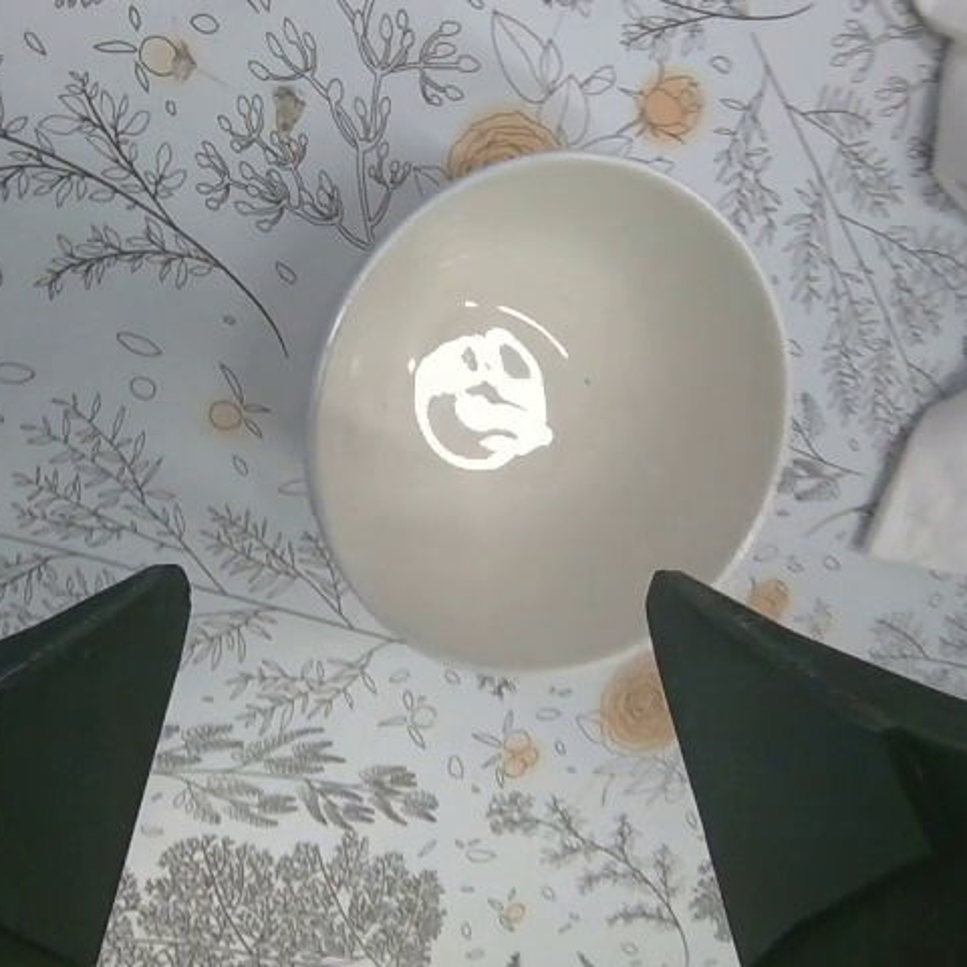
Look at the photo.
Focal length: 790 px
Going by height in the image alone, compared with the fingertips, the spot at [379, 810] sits lower.
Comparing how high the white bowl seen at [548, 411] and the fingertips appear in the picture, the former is higher.
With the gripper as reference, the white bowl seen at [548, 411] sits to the right.
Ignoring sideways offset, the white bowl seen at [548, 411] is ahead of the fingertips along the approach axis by 7.9 centimetres.
